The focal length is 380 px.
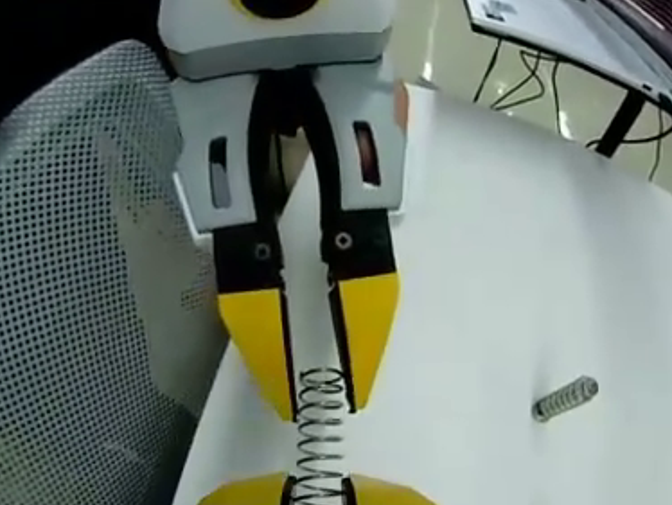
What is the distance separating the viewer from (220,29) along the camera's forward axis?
0.306 feet

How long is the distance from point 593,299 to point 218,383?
0.313 meters

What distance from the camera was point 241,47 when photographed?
102 mm

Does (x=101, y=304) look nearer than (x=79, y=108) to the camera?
No

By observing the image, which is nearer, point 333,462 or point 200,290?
point 333,462

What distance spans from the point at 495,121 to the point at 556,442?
1.192 feet

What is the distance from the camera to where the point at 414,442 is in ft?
0.669

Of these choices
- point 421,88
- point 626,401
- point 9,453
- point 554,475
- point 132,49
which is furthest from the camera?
point 421,88

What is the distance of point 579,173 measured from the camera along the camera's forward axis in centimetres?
38.6

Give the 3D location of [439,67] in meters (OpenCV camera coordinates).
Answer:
(0.637, -1.153, 2.087)

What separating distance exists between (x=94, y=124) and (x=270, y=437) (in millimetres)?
197

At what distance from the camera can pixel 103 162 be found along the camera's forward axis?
0.530ft

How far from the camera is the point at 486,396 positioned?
0.736ft

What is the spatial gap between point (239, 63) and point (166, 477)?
24.7cm

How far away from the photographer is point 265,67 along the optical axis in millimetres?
118

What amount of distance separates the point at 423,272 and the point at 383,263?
0.162 m

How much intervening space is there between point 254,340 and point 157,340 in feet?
0.382

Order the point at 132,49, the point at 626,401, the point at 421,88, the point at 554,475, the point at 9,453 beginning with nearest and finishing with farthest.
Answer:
the point at 9,453 → the point at 132,49 → the point at 554,475 → the point at 626,401 → the point at 421,88

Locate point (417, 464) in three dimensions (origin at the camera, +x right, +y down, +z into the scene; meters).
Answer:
(0.051, 0.123, 0.196)

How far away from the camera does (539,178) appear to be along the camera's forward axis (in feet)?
1.199

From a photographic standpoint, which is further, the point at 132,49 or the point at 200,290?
the point at 200,290

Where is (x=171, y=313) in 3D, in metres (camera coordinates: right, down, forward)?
(-0.100, 0.035, 0.214)

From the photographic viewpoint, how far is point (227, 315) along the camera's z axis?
0.119m
